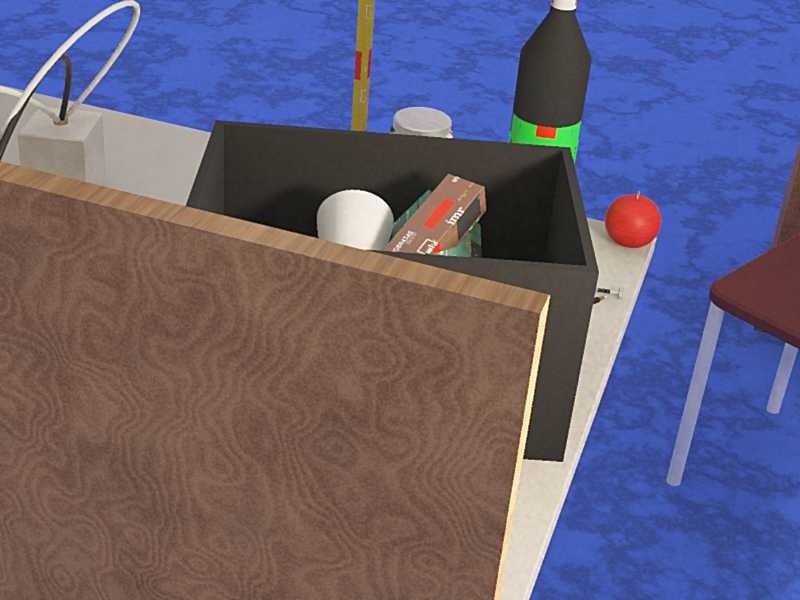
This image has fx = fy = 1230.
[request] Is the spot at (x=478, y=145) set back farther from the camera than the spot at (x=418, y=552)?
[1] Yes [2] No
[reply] 1
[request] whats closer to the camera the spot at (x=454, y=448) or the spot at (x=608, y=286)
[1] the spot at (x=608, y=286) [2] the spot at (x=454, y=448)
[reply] 2
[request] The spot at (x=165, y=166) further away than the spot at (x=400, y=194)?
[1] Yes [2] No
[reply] 1
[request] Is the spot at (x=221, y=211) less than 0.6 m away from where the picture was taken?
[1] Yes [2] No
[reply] 2
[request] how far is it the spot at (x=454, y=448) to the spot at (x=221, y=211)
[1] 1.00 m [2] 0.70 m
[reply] 2
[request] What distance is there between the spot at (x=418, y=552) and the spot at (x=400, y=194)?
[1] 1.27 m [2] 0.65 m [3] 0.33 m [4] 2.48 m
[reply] 2
